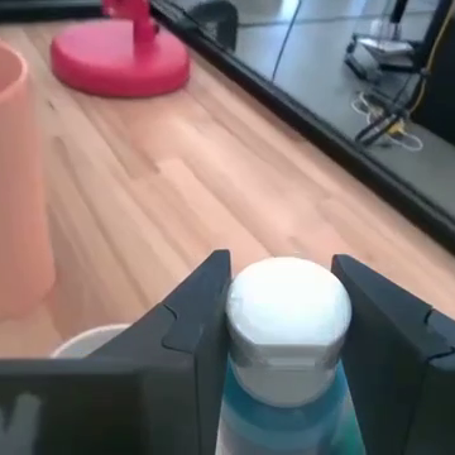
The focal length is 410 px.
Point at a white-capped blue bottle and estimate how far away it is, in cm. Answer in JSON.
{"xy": [288, 311], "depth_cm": 8.4}
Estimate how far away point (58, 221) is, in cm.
28.5
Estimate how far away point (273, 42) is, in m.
2.894
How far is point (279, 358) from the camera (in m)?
0.080
